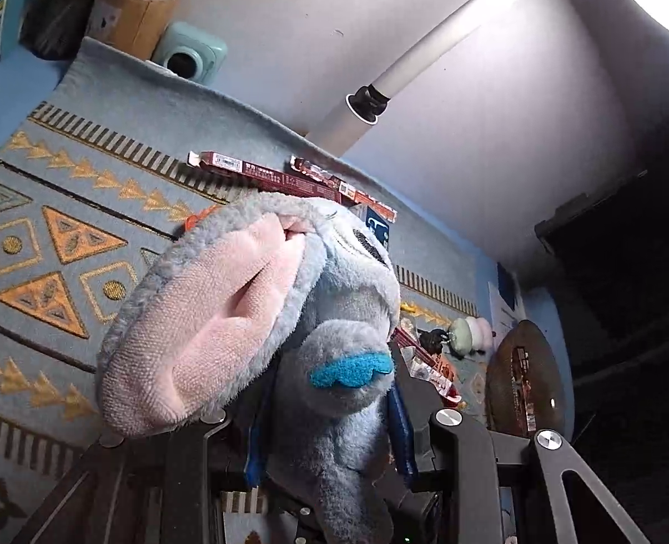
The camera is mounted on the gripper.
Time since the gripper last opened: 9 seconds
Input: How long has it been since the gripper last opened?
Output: It has been 9 seconds since the gripper last opened.
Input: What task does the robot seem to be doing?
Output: Picking up or moving a soft toy
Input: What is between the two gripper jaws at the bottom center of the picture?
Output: A plush toy
Input: What distance is the blue plush toy at 332,338 from the camera at in m?
Output: ~0.080 metres
Input: the depth at the surface at 464,430 in m?
Output: ~0.070 metres
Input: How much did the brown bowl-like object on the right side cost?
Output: I can't tell its price from the photo.
